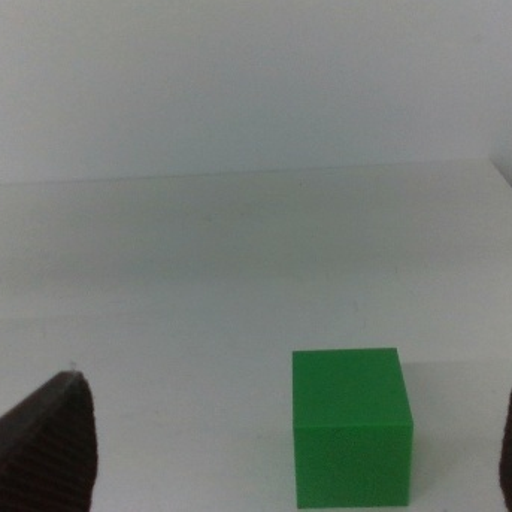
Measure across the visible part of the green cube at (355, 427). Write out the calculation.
Real size: about 5.0 cm
Edges: (294, 429), (412, 426)
Apparent size = sqrt((412 - 294)^2 + (429 - 426)^2) = 118 px
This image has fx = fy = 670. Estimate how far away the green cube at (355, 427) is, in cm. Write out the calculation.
Depth = focal length * real size / apparent size = 670 * 5.0 / 118 = 28.4 cm
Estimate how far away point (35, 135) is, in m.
0.63
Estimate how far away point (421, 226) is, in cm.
55.1
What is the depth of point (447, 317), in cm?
44.4
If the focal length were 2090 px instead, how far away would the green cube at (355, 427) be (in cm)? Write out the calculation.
Depth = focal length * real size / apparent size = 2090 * 5.0 / 118 = 88.6 cm
